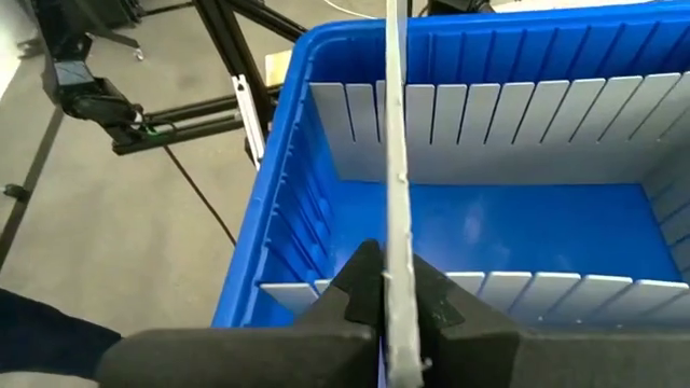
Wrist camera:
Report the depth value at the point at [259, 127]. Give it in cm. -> 54.9 centimeters.
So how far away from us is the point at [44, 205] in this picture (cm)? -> 153.4 centimeters.
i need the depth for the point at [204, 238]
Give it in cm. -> 133.9 centimeters.
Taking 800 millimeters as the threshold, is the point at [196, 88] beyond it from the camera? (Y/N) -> Y.
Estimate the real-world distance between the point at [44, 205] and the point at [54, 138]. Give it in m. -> 0.440 meters.
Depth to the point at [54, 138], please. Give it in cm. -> 176.8 centimeters.
